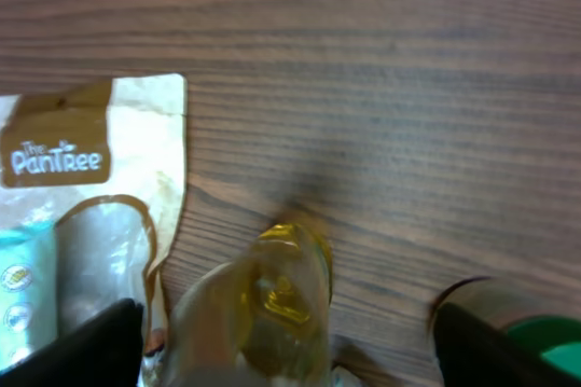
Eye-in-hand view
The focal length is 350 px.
(1) Taking x as the pixel column, increasing rightward, which object would argmax over x return: the brown-and-cream snack pouch at [71, 155] or the bottle at [549, 340]?
Solution: the bottle
(2) To get the brown-and-cream snack pouch at [71, 155] sliding toward the bottle at [549, 340], which side of it do I hit, right or left, camera view?
Solution: left
(3) If the photo were read like a map with north at the top, which of the brown-and-cream snack pouch at [71, 155] or the bottle at [549, 340] would be further south?
Solution: the bottle
